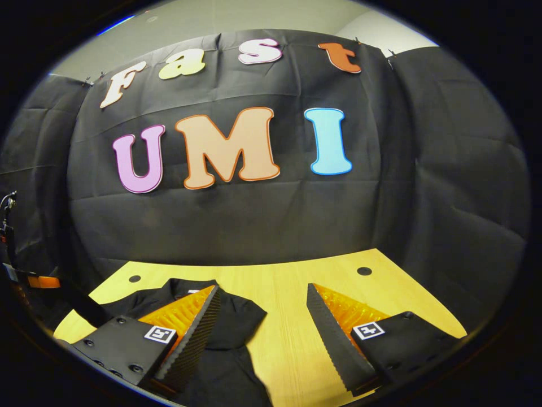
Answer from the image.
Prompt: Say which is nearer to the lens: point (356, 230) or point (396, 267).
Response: Point (396, 267)

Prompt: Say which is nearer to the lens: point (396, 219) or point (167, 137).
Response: Point (167, 137)

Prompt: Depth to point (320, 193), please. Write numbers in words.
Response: Twenty-seven inches

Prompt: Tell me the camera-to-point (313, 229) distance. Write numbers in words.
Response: Twenty-seven inches

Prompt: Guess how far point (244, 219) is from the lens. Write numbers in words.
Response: Twenty-six inches

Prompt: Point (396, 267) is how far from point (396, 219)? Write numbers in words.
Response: Twelve inches

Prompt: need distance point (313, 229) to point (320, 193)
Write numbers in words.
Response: Six inches

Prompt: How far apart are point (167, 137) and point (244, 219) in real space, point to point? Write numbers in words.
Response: Eighteen inches

